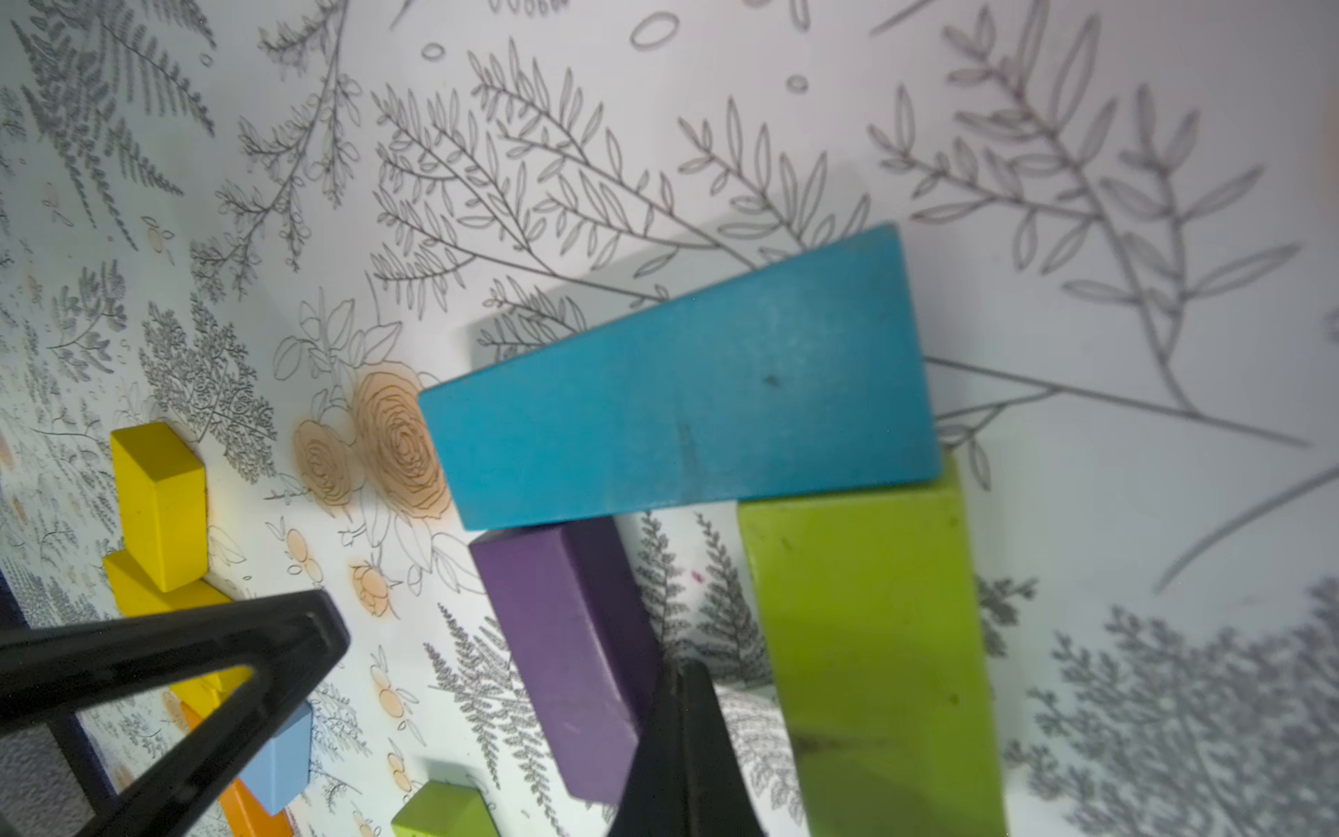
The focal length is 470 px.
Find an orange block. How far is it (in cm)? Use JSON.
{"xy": [239, 809], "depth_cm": 23.4}
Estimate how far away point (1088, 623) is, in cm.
6.8
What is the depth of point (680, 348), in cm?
6.8
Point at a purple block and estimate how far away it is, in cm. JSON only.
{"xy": [555, 573], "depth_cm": 9.1}
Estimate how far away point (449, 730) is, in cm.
15.4
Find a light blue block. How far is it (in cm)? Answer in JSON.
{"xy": [750, 390], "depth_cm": 6.5}
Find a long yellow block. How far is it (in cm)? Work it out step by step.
Pixel: (160, 472)
Edges: (152, 423), (176, 588)
Apparent size = sqrt((176 - 152)^2 + (588 - 423)^2) = 167 px
True size: about 6.6 cm
Depth = focal length * true size / apparent size = 470 * 6.6 / 167 = 18.6 cm
